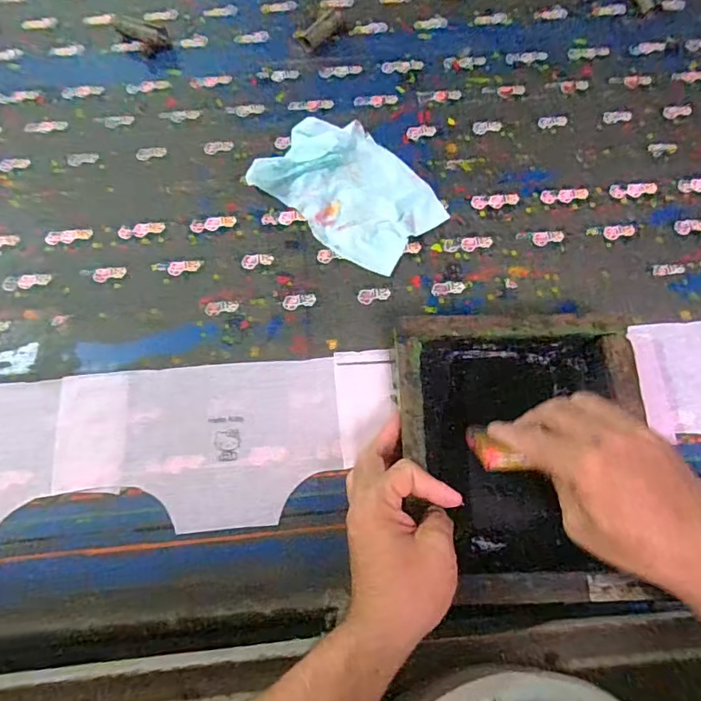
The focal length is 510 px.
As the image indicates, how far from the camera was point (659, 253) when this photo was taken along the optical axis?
0.544 meters

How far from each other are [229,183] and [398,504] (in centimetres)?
39.9

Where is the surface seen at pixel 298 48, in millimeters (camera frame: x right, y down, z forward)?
(-66, -379, 646)

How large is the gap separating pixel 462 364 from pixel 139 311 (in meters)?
0.327

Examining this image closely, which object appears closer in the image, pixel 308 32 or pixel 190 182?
pixel 190 182

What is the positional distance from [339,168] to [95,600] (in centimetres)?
48.5

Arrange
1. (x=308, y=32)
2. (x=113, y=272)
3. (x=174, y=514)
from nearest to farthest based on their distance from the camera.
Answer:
(x=174, y=514)
(x=113, y=272)
(x=308, y=32)

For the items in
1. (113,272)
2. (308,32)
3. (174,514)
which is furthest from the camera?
(308,32)

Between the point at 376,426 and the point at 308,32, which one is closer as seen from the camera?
the point at 376,426

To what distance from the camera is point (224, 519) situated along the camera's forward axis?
1.493ft

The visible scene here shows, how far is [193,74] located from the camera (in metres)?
0.637

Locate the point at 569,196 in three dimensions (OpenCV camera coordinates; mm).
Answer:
(241, -170, 566)

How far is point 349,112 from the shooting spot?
605 millimetres

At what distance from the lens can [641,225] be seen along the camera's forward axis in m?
0.553

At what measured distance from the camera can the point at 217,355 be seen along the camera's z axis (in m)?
0.507

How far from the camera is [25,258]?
55.0 cm

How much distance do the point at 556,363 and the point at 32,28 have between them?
0.772 m

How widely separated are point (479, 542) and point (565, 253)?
1.015 ft

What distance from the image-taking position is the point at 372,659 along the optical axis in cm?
33.3

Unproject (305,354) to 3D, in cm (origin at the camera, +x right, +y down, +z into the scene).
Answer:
(-4.5, 0.4, 50.6)

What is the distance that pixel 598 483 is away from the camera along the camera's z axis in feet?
1.098

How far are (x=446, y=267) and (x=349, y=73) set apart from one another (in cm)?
29.2

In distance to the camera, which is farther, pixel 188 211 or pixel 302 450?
pixel 188 211
